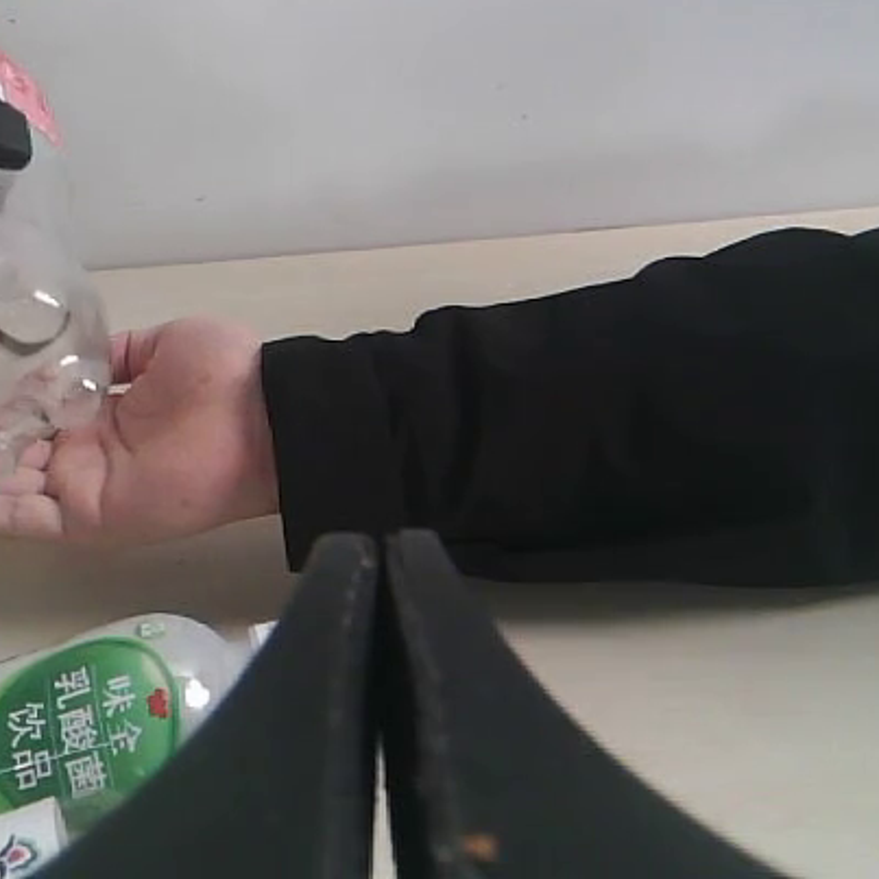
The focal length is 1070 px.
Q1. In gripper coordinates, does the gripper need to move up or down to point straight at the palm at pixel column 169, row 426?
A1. Down

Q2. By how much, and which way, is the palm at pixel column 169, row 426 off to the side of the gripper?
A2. Left by 6.4cm

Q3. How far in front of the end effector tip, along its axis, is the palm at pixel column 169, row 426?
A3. Approx. 22.0cm

